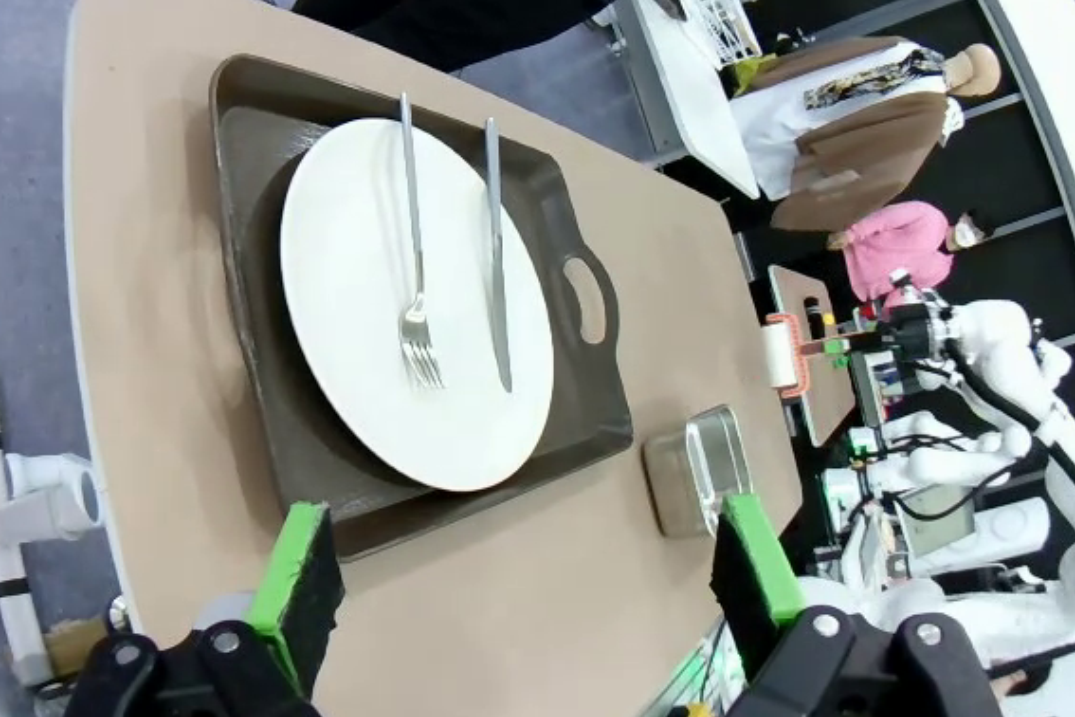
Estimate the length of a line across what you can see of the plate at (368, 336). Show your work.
True size ≈ 24.9 cm
Edges: (333, 129), (499, 481)
Size in the image = sqrt((499 - 333)^2 + (481 - 129)^2) = 389 px
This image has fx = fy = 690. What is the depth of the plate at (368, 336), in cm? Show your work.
Distance from the camera = focal length * true size / size in the image = 690 * 24.9 / 389 = 44.2 cm
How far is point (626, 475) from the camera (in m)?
0.65
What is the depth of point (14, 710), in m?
0.75
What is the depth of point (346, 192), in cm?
41.3
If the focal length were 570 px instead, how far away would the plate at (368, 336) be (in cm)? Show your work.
Distance from the camera = focal length * true size / size in the image = 570 * 24.9 / 389 = 36.5 cm
